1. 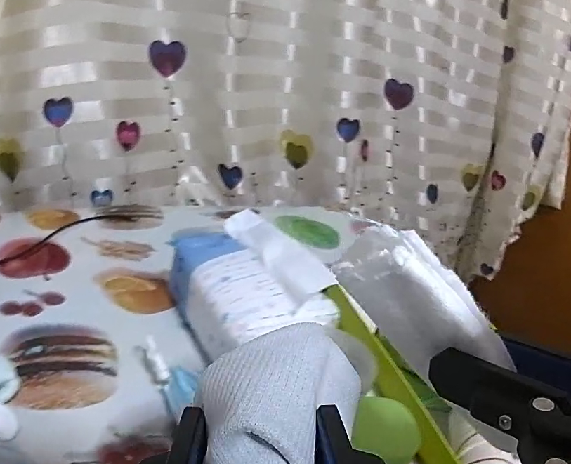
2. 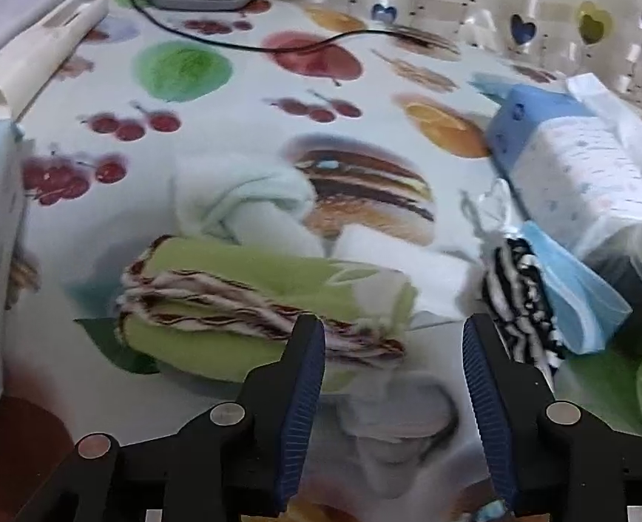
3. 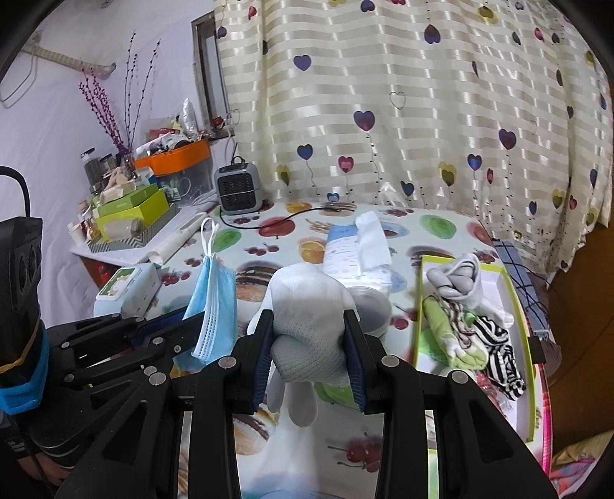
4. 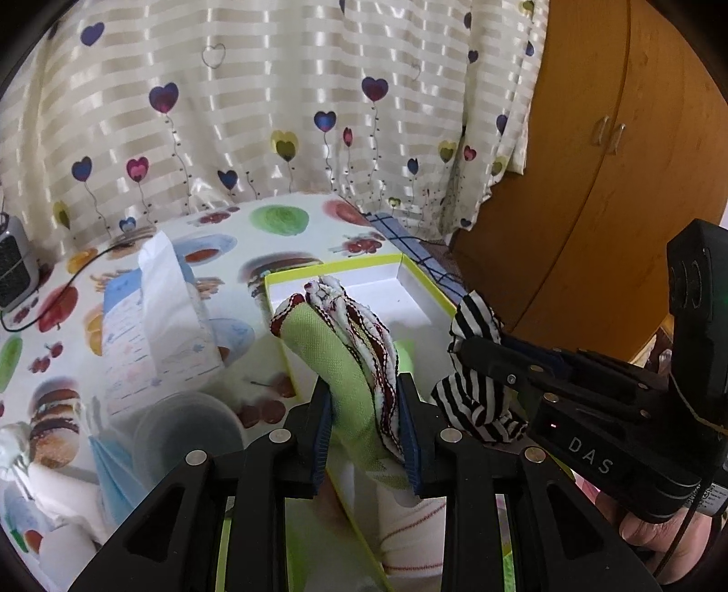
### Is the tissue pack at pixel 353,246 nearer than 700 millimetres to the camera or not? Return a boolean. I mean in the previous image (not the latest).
true

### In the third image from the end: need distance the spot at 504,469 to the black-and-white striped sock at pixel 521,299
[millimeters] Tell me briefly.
Roughly 127 millimetres.

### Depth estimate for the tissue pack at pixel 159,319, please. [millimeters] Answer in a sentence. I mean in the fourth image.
The camera is 133 millimetres from the tissue pack at pixel 159,319.

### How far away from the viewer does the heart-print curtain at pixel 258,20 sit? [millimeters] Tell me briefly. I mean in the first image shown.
Roughly 656 millimetres from the viewpoint.

